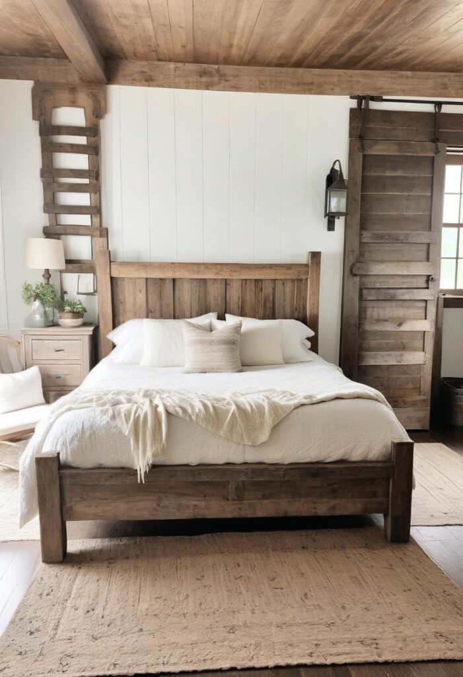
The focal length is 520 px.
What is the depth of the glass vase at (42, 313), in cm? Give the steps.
Edge pixels: (38, 299), (38, 327)
Actual span ≈ 21.5 cm
Span in the image = 327 - 299 = 28 px
Distance from the camera = focal length * actual span / span in the image = 520 * 21.5 / 28 = 399.3 cm
